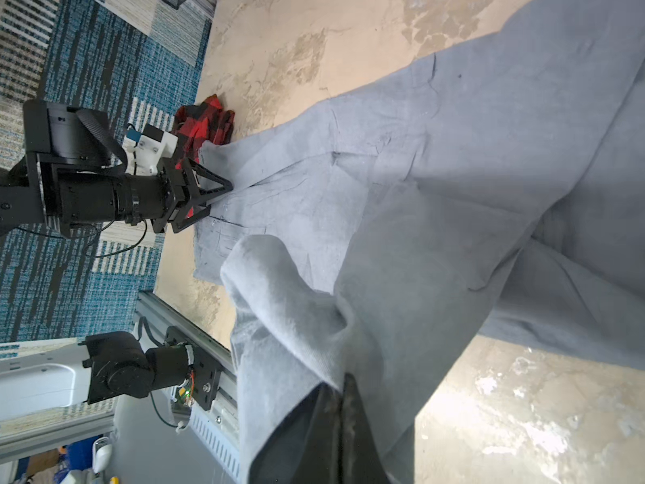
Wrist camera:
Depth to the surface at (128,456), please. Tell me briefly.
Somewhere near 612 mm.
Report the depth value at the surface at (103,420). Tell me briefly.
The depth is 700 mm.
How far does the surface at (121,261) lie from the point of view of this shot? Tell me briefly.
It's 694 mm away.
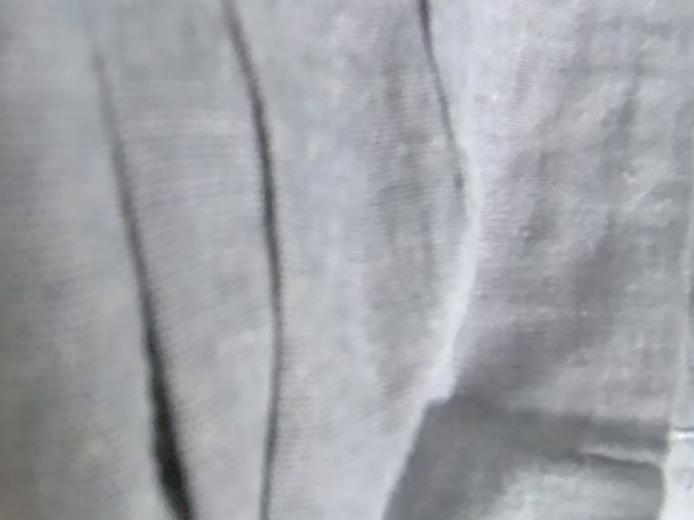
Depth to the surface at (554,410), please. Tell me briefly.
Somewhere near 130 mm.
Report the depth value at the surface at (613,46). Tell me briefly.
The depth is 145 mm.
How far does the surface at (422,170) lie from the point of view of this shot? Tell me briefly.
It's 99 mm away.
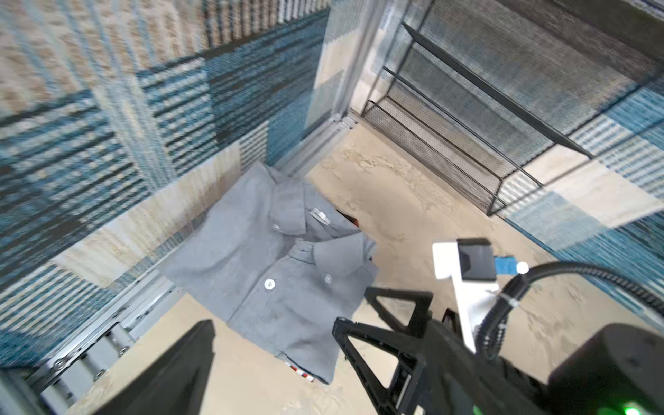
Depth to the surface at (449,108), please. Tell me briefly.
Somewhere near 515 mm.
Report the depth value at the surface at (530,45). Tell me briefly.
The depth is 393 mm.
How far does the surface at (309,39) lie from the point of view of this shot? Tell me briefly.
It's 379 mm away.
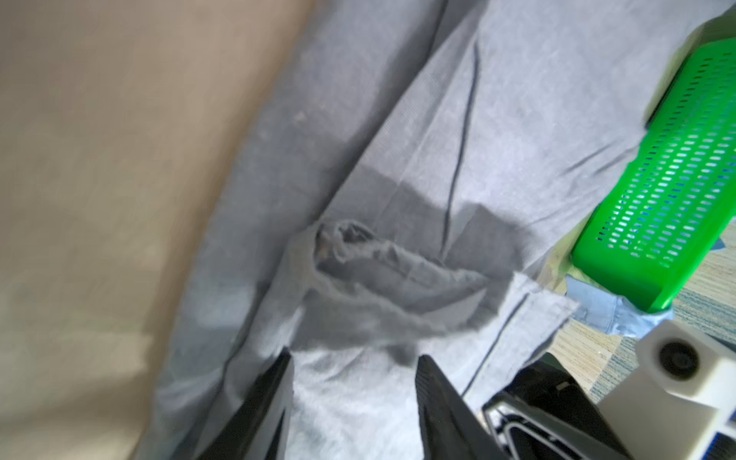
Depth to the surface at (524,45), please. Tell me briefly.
Somewhere near 80 mm.
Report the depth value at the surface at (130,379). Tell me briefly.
The depth is 66 mm.
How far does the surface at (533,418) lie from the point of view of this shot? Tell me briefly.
It's 133 mm away.
